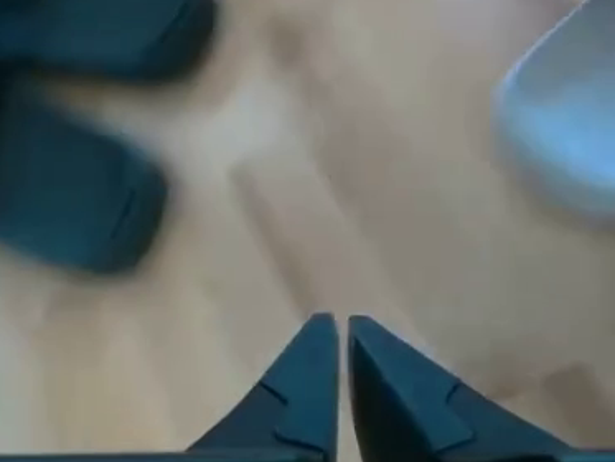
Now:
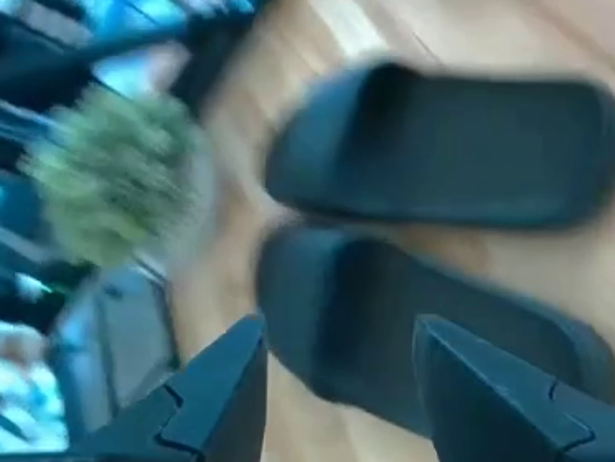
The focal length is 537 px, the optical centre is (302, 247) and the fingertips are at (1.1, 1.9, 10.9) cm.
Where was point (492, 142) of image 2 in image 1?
[110, 2]
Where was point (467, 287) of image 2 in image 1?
[67, 123]
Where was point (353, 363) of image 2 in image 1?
out of view
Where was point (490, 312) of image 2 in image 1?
[83, 140]
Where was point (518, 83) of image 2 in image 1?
out of view
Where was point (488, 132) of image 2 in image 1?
out of view
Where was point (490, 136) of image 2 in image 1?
out of view
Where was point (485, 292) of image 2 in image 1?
[83, 123]
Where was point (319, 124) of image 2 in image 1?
out of view
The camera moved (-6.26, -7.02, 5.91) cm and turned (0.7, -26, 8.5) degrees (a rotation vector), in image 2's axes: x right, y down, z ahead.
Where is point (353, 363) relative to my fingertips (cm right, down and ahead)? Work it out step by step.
In image 1: out of view, so can't triangulate
Depth ~ 27.9 cm
Right of the camera = (x - centre x) * depth / focal length = (353 - 302) * 27.9 / 537 = 2.6 cm
Down from the camera = (y - centre y) * depth / focal length = (363 - 247) * 27.9 / 537 = 6.0 cm
Offset = (right, down, depth) - fingertips = (2.6, 6.0, 27.9) - (1.1, 1.9, 10.9) = (1.5, 4.1, 17.0) cm
If I closed now, would that point be between the fingertips? no
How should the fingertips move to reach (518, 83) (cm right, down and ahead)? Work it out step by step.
In image 1: out of view, so can't triangulate
Depth ~ 25.5 cm
Right of the camera = (x - centre x) * depth / focal length = (518 - 302) * 25.5 / 537 = 10.3 cm
Down from the camera = (y - centre y) * depth / focal length = (83 - 247) * 25.5 / 537 = -7.8 cm
Offset = (right, down, depth) - fingertips = (10.3, -7.8, 25.5) - (1.1, 1.9, 10.9) = (9.2, -9.7, 14.6) cm
If I closed now, would that point be between the fingertips? no
